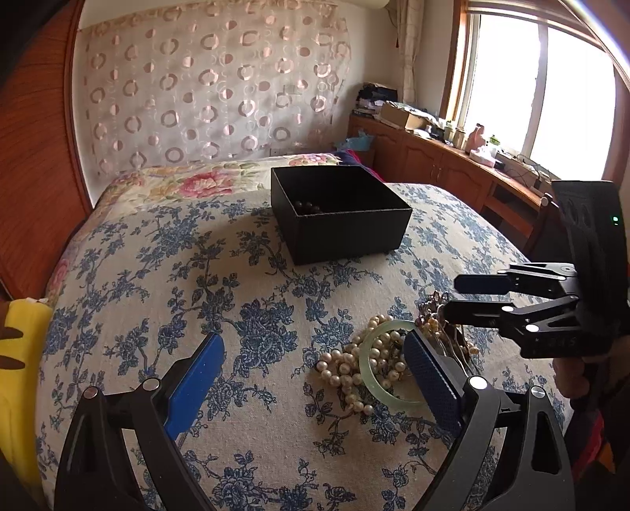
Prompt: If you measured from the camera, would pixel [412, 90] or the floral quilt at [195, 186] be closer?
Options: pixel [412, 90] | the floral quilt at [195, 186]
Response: the floral quilt at [195, 186]

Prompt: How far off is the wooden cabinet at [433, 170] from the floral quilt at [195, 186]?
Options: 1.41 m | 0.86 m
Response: 1.41 m

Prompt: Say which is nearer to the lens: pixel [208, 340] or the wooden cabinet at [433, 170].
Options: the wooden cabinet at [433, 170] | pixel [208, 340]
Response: pixel [208, 340]

